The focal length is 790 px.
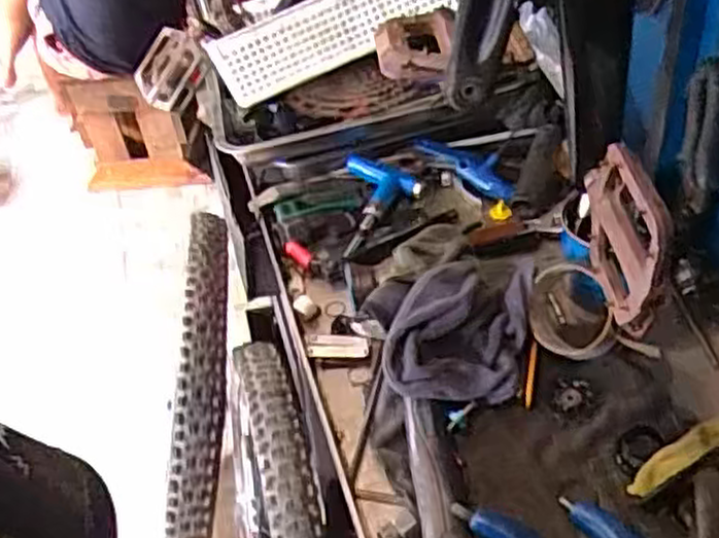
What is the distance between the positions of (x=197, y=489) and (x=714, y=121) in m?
0.811

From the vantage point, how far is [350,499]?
674mm

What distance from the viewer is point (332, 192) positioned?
3.097 ft

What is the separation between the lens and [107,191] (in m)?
2.494

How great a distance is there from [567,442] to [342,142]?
448 mm

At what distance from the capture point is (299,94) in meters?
0.979

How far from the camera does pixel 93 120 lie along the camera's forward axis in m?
2.378

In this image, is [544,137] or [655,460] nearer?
[655,460]

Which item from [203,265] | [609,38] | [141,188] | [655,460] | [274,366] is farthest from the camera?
[141,188]

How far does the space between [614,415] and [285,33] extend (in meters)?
0.545

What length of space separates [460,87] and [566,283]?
0.344 meters

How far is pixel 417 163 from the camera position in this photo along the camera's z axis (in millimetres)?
963

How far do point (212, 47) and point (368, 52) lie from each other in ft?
0.587

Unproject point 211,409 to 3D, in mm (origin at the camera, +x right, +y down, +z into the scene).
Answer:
(-204, 196, 1117)

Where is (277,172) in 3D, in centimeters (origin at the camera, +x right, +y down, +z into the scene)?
(-10.2, -12.2, 99.5)

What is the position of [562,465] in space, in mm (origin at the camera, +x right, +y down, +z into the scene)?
(174, 169, 667)

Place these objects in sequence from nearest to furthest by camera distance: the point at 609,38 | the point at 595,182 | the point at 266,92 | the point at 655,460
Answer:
1. the point at 609,38
2. the point at 595,182
3. the point at 655,460
4. the point at 266,92

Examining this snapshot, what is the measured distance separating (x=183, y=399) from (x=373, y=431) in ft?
1.551

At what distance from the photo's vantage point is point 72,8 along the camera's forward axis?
6.625ft

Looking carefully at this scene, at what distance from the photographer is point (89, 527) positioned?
0.382 meters

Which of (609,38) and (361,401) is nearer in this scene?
(609,38)

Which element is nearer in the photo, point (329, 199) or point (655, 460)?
point (655, 460)

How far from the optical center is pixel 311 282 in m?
0.866
